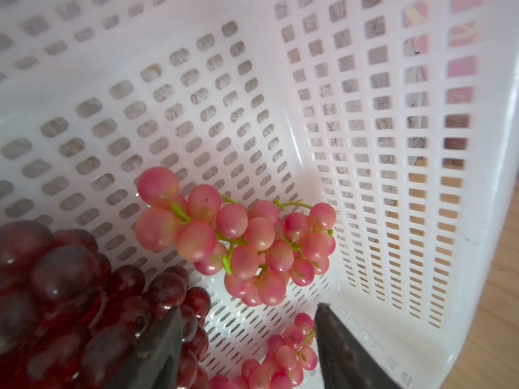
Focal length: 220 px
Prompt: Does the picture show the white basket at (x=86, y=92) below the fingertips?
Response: No.

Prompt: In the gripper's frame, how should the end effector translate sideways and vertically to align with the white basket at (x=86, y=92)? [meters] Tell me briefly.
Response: Shift 0.072 m to the left and 0.081 m up.

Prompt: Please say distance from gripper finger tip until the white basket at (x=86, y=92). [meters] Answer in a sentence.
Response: Right now, the white basket at (x=86, y=92) is 0.116 m from the gripper tips.

